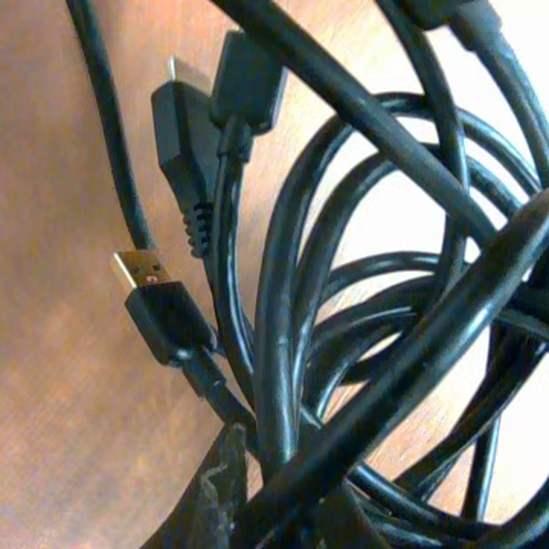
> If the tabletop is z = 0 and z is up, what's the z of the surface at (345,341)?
4.1 cm
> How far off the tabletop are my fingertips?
7.2 cm
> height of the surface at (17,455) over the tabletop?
0.0 cm
